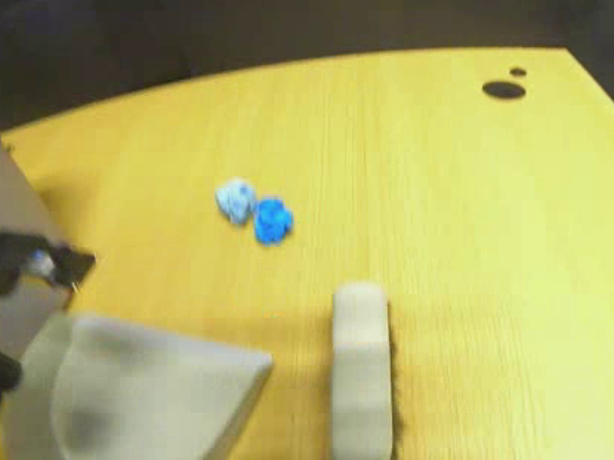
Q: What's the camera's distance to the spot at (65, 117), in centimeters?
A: ~74.3 centimeters
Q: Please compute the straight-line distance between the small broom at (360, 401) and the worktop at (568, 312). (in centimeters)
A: ~18.8 centimeters
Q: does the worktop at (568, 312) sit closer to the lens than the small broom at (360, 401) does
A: no
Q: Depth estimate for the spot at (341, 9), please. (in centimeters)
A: ~61.9 centimeters
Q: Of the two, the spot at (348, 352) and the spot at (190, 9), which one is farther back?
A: the spot at (190, 9)
